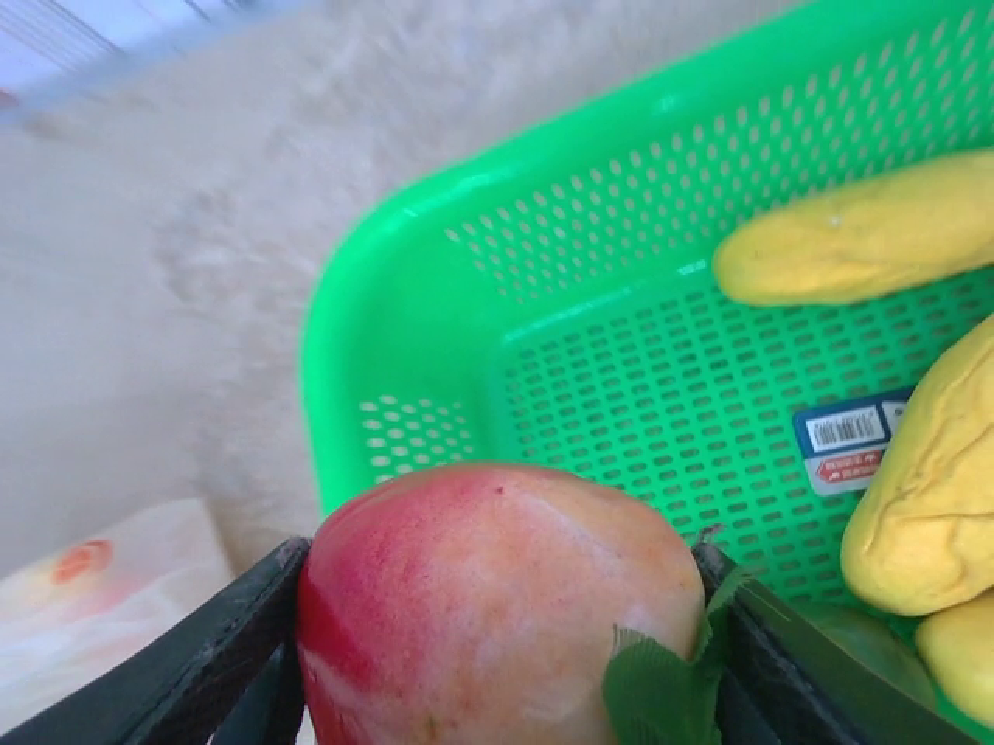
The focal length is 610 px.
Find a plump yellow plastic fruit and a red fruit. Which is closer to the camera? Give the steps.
Plump yellow plastic fruit: at (912, 225), depth: about 20.7 cm
Red fruit: at (468, 590), depth: about 7.3 cm
Compare the depths: 7.3 < 20.7
Closer to the camera: red fruit
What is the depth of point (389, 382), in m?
0.248
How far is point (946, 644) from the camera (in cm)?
19.2
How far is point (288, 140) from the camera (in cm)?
38.2
